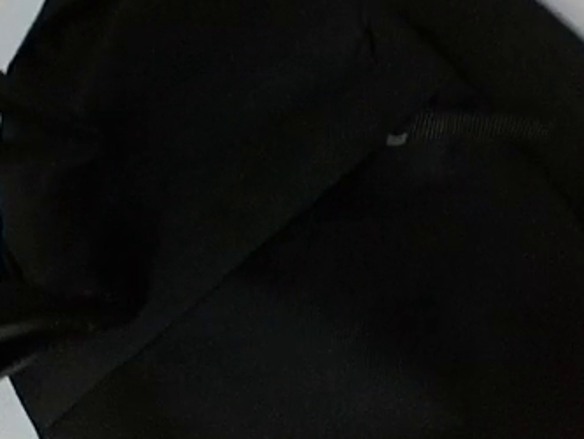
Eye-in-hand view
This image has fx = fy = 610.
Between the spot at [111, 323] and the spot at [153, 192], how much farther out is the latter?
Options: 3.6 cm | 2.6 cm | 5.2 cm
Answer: 3.6 cm
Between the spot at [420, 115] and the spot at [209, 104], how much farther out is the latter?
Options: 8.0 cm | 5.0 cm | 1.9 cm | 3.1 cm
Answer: 3.1 cm
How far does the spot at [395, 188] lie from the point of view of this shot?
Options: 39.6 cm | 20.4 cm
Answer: 20.4 cm
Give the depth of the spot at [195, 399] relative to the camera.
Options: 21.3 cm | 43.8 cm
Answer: 21.3 cm
